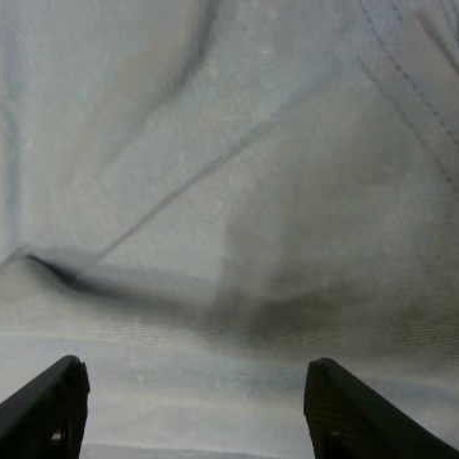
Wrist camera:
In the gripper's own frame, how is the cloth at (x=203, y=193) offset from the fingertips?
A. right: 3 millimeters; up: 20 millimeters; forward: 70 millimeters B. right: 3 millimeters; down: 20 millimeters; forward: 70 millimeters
A
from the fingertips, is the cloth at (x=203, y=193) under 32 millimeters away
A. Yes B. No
B
